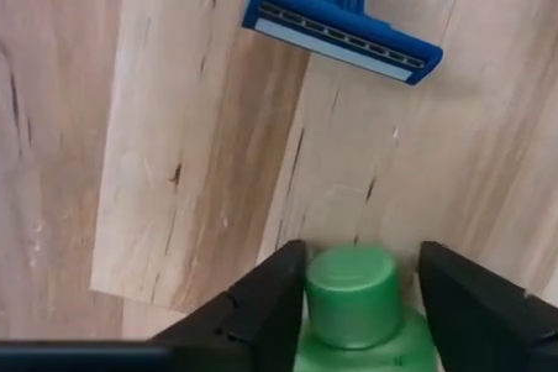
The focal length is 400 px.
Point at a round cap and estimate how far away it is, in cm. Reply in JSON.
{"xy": [354, 299], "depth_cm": 8.3}
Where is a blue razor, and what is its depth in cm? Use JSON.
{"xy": [325, 25], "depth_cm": 7.4}
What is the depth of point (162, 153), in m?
0.092
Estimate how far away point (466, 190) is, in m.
0.097
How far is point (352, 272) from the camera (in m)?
0.087
